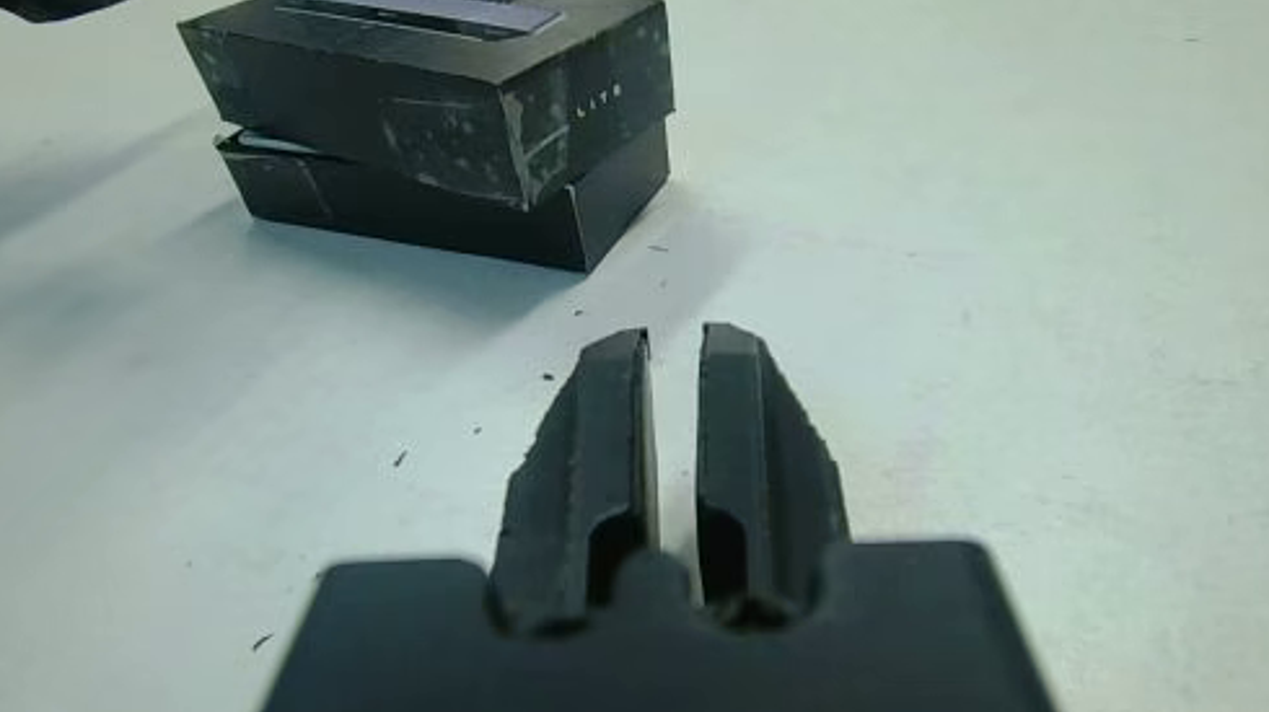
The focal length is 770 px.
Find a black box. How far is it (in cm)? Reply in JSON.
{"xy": [472, 208], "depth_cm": 18.0}
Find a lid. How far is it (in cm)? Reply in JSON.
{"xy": [433, 60], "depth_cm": 15.7}
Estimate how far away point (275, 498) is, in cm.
13.5
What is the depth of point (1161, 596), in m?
0.11
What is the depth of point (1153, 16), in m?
0.26
